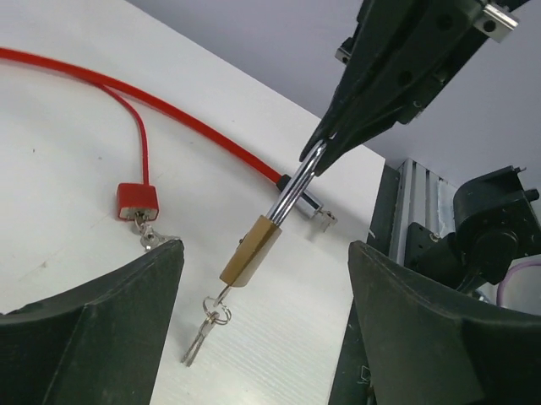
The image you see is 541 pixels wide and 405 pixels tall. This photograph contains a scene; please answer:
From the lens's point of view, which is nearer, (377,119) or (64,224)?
(377,119)

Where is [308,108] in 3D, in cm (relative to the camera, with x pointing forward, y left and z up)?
(64.9, -7.0, 19.7)

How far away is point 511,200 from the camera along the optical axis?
286mm

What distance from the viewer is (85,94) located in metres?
0.386

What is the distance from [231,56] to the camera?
2.116ft

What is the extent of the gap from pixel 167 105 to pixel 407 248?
0.361 m

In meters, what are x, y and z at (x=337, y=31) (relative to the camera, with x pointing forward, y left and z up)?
(0.562, -0.112, 0.304)

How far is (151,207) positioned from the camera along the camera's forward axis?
0.291 meters

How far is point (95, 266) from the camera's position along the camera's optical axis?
254 millimetres

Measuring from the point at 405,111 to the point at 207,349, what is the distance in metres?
0.226

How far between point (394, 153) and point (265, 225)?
0.526 meters

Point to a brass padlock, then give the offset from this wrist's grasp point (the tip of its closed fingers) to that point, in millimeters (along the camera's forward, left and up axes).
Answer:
[251,251], offset (41, 9, -7)

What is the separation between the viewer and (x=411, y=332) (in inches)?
3.27

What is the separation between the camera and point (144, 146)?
356mm

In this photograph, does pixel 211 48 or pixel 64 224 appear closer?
pixel 64 224

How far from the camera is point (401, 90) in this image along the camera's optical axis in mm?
191

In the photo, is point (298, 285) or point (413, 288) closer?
point (413, 288)

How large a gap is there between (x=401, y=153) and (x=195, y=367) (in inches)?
21.77
